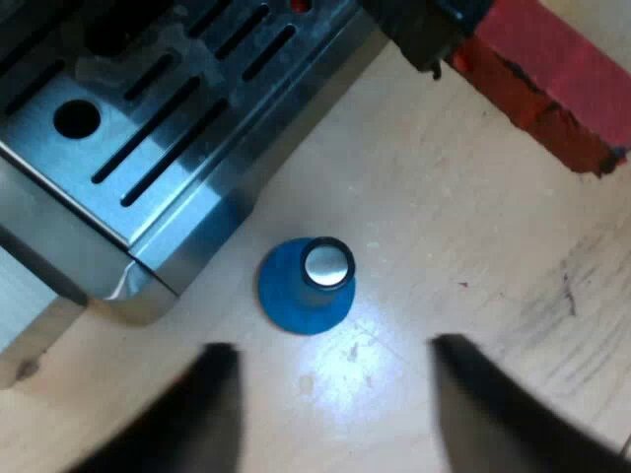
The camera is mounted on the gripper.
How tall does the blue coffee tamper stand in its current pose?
roughly 6.9 centimeters

